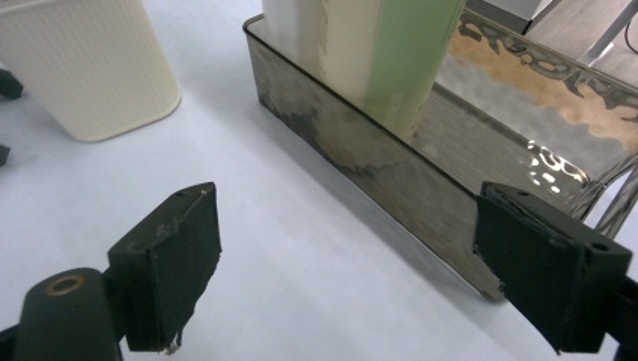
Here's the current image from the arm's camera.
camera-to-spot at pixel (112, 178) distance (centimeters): 26.0
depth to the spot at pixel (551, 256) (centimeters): 6.8
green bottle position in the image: (410, 60)
